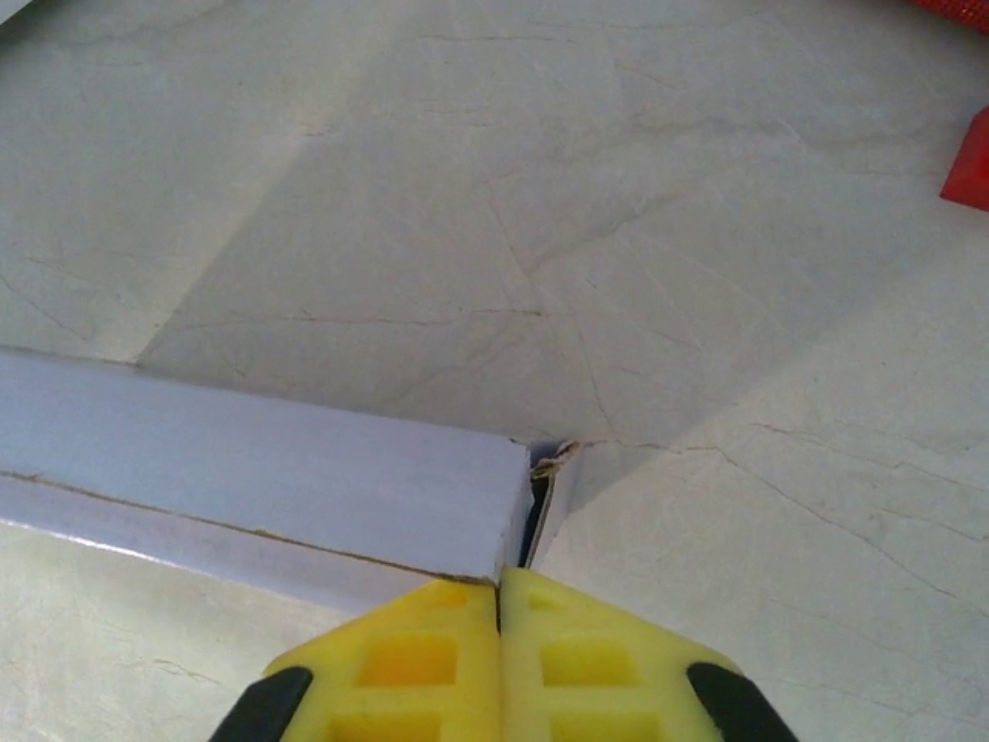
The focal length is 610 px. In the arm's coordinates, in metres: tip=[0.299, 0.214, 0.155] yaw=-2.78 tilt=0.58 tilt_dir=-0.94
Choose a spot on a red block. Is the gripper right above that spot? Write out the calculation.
Red block: at (966, 186)
Going straight down, the gripper lands at: (559, 503)
Gap right in the picture ~ 0.139 m
Gap up in the picture ~ 0.106 m
Picture right, in the arm's axes = (cos(yaw), sin(yaw)) = (cos(-2.78), sin(-2.78)) = (-0.935, -0.354)
Picture up, in the arm's axes = (-sin(yaw), cos(yaw)) = (0.354, -0.935)
Move = gap right * picture right + gap up * picture up = 0.139 * (-0.935, -0.354) + 0.106 * (0.354, -0.935) = (-0.092, -0.148) m
New position = tip + move = (0.299, 0.214) + (-0.092, -0.148) = (0.207, 0.066) m
Distance to move = sqrt((-0.092)**2 + (-0.148)**2) = 0.174 m
Lined up (within 0.02 m)? 0.174 >= 0.02, so no
